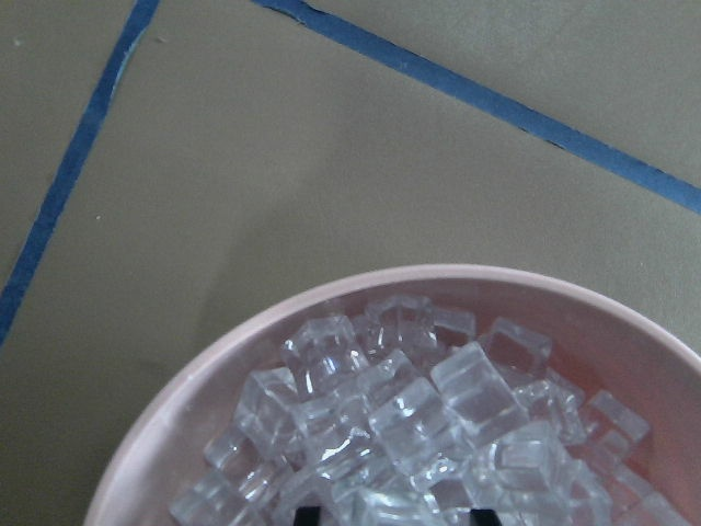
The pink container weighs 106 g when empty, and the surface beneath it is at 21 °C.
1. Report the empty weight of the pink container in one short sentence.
The pink container weighs 106 g when empty.
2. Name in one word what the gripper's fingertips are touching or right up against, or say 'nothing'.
Cubes
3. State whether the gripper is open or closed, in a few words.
It looks open
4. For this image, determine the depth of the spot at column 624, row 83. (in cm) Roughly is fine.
23 cm
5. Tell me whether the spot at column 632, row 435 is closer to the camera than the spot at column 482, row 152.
yes
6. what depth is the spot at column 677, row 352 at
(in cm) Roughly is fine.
13 cm
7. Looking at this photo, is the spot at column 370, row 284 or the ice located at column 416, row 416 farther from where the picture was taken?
the ice located at column 416, row 416
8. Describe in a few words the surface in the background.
Grey-brown surface with blue tape lines
